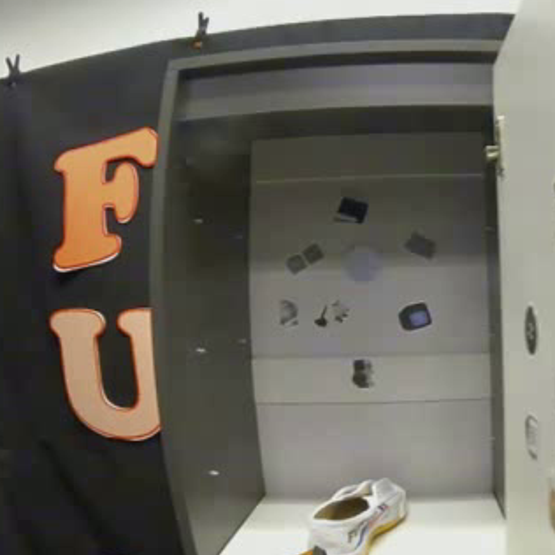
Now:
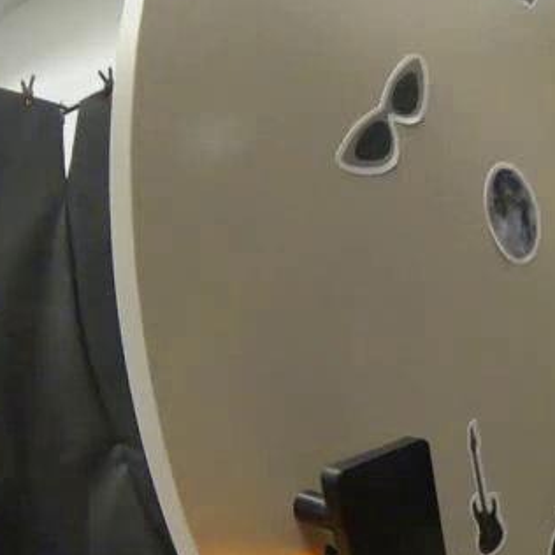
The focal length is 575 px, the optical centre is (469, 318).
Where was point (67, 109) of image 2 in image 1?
out of view
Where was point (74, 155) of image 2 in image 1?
out of view
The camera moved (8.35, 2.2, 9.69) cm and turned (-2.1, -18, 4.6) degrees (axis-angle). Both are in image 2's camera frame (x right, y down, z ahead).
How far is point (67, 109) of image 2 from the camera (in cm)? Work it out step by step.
In image 1: out of view, so can't triangulate
Depth ~ 117.3 cm
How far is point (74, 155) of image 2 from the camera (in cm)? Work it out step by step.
In image 1: out of view, so can't triangulate
Depth ~ 113.8 cm
